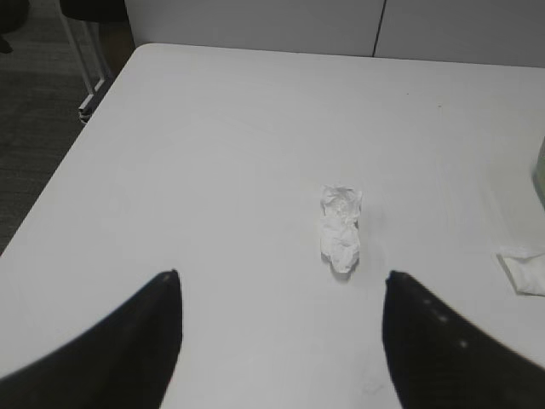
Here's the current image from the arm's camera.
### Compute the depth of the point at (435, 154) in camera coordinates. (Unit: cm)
53.6 cm.

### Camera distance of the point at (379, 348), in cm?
36.1 cm.

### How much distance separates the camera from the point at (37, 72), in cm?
180.7 cm.

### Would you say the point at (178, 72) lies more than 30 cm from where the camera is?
Yes.

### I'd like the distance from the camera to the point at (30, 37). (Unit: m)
2.017 m.

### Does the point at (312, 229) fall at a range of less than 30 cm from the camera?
No.

